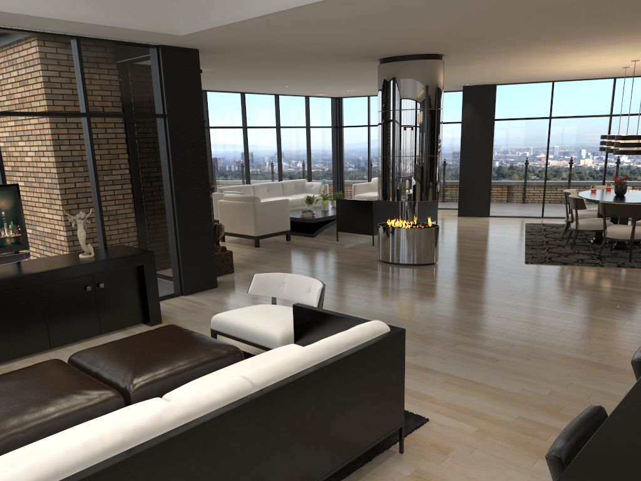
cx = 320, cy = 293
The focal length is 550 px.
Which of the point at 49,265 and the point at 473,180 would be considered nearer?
the point at 49,265

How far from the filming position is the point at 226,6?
483cm

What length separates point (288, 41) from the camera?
582 cm

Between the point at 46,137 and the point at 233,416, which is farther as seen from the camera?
the point at 46,137

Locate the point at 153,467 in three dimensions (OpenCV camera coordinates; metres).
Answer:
(-0.57, 0.59, 1.89)

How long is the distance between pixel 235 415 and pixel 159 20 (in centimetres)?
442

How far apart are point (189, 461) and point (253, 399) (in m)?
0.34

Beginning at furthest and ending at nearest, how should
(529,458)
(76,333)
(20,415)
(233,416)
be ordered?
(76,333) > (529,458) > (20,415) > (233,416)

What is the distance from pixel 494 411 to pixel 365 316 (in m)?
2.16

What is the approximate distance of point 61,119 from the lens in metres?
5.27

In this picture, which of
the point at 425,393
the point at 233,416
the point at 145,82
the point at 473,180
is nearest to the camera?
the point at 233,416

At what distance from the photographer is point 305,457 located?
2.49m

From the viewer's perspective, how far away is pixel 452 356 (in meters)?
4.51

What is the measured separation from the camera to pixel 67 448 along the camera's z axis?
1.78 metres

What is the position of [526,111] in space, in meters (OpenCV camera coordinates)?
(4.23, -3.73, 11.36)

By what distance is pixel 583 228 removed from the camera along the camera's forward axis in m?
8.28

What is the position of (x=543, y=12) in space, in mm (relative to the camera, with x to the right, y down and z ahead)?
(1930, -2425, 4778)

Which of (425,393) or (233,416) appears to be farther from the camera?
(425,393)

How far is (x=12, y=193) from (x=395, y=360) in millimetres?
3612

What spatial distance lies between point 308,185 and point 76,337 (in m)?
8.55

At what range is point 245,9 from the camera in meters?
4.69

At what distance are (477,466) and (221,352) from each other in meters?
1.67

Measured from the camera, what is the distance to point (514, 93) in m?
11.3
